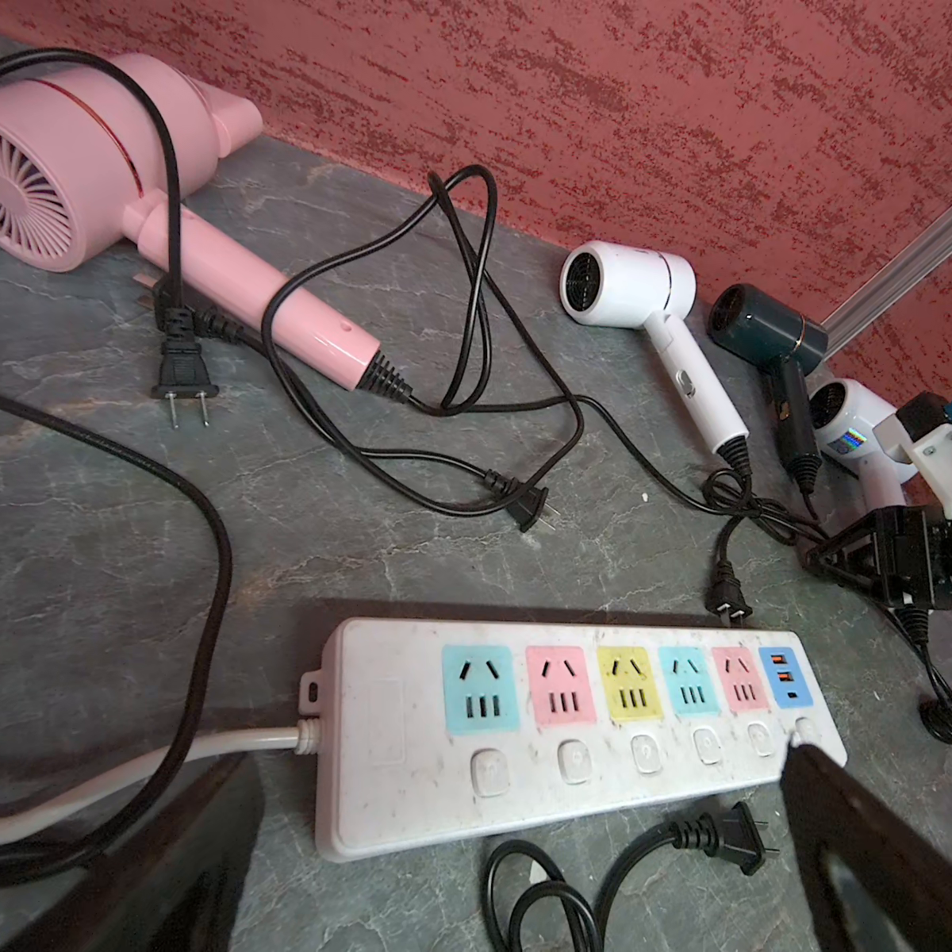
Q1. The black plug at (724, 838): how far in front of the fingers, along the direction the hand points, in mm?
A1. Roughly 99 millimetres.

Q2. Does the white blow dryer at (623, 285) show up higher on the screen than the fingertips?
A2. Yes.

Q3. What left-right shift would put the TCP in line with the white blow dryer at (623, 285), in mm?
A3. Right: 88 millimetres.

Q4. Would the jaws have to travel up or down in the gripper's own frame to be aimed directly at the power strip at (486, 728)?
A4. Down.

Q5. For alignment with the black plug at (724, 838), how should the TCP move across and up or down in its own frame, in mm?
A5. Right: 102 millimetres, then down: 185 millimetres.

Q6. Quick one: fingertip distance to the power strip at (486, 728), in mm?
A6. Roughly 139 millimetres.

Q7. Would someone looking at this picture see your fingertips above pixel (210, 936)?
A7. Yes.

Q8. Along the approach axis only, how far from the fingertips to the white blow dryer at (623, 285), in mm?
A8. Roughly 407 millimetres.

